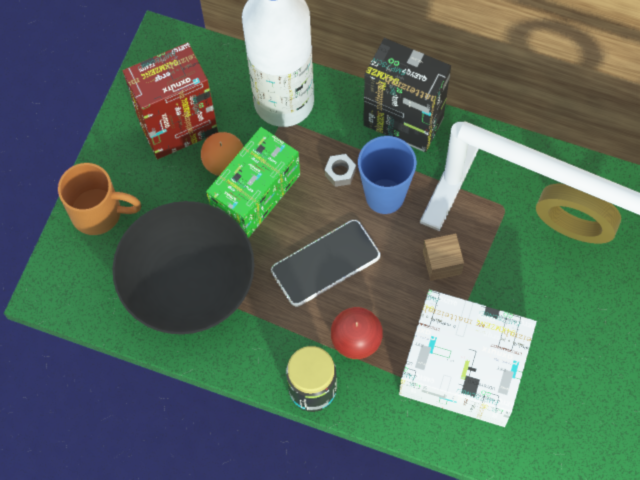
(1) which is nearer, the jar seen at x=311, y=379 or the surface at x=315, y=25
Solution: the jar seen at x=311, y=379
(2) Tell me how far into the scene the cup seen at x=386, y=170 sits, measured from the camera.
Solution: 1.89 metres
(3) What's the depth of the phone seen at x=325, y=263 in this frame?
Solution: 1.87 metres
(4) Determine the distance from the surface at x=72, y=214 to the cup seen at x=386, y=170.
Solution: 0.44 metres
(5) So how far away from us is the surface at x=241, y=250 in this picture?
Solution: 1.84 metres
